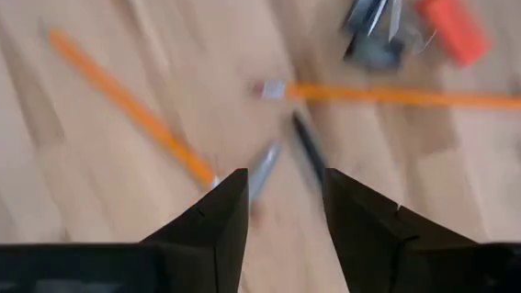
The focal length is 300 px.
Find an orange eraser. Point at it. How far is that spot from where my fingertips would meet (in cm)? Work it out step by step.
Where the fingertips would meet: at (292, 180), depth ≈ 10.9 cm
Orange eraser: at (443, 9), depth ≈ 17.6 cm
Ahead = object depth − fingertip depth = 17.6 − 10.9 = 6.7 cm
Right of the fingertips ≈ 9.6 cm
Down from the fingertips ≈ -9.0 cm
Straight-line distance = √(ahead² + right² + down²) = √(6.7² + 9.6² + (-9.0)²) = 14.8 cm
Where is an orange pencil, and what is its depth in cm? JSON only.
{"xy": [106, 83], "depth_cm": 22.0}
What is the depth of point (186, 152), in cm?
21.8
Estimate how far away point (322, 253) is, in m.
0.224
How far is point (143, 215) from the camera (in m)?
0.238
